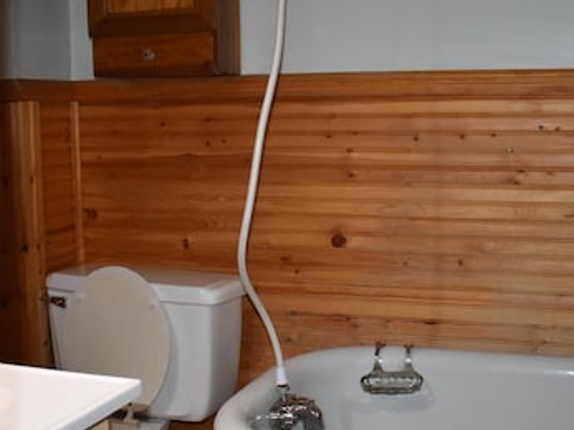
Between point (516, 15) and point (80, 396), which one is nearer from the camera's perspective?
point (80, 396)

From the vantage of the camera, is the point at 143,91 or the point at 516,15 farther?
the point at 143,91

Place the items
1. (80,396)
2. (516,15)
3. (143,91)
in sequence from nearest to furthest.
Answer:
1. (80,396)
2. (516,15)
3. (143,91)

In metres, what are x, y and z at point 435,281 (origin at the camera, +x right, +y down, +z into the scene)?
(0.47, 0.21, 2.21)

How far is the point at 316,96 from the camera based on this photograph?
2.29 meters

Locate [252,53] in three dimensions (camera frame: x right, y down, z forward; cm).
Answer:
(-11, -52, 235)

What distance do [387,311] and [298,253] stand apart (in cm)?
35

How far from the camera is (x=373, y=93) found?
7.30ft

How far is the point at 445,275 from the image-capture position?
2203 millimetres

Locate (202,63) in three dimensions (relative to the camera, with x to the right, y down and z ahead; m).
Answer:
(-0.25, -0.45, 2.22)

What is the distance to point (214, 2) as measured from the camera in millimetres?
2198

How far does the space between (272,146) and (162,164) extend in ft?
1.33

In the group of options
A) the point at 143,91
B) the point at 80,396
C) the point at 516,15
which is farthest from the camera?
the point at 143,91

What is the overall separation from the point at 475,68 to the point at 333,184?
56 cm

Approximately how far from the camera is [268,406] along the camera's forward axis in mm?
1901

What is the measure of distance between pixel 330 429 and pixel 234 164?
35.5 inches

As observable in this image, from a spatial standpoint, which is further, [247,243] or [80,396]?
[247,243]

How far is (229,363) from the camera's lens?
228 centimetres

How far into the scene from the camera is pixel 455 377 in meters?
2.08

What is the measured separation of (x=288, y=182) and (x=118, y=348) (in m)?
0.74

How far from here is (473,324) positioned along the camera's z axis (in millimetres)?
2193

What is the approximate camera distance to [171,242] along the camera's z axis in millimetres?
2507

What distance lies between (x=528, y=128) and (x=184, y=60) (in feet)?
3.46
